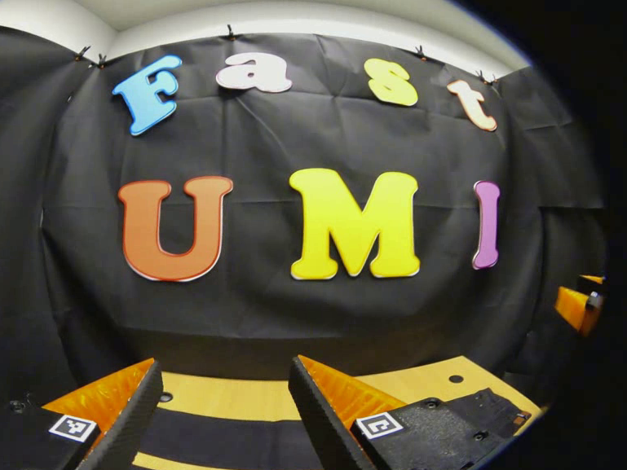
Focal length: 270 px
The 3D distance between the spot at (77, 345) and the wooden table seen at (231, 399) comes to 49.7 cm.
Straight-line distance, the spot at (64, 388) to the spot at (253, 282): 70.2 cm.
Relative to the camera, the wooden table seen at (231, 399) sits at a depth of 43.4 cm.
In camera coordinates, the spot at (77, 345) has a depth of 44.6 cm.
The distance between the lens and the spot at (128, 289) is 49.3 cm.
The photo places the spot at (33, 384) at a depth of 26.9 cm.
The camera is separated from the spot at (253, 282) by 56.2 cm.
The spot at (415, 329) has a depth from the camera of 64.2 cm.
